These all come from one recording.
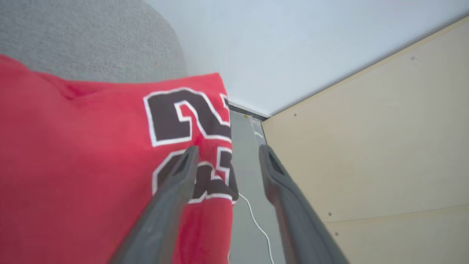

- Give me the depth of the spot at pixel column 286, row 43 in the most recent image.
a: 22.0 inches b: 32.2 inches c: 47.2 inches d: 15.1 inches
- a
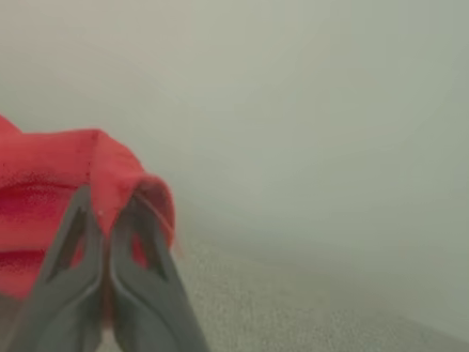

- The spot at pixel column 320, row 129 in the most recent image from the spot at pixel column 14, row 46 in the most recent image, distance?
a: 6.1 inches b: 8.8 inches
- b
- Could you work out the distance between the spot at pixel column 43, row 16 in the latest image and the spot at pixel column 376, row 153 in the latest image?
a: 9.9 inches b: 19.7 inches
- a
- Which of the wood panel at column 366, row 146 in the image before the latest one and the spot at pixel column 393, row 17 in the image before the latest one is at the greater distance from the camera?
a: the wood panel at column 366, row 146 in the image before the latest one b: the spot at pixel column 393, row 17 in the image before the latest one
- a
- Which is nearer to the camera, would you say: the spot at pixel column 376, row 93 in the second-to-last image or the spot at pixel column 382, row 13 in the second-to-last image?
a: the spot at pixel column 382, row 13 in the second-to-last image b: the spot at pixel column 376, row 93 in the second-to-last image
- a
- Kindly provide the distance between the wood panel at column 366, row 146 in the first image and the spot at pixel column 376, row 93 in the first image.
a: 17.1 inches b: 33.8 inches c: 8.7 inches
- c
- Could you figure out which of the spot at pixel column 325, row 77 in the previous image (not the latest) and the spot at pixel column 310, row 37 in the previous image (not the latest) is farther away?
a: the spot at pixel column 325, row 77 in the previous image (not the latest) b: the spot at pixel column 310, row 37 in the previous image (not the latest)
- a
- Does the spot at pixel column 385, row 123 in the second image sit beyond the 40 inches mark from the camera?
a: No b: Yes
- a
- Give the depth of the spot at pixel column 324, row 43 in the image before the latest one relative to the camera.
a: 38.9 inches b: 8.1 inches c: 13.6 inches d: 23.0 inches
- d
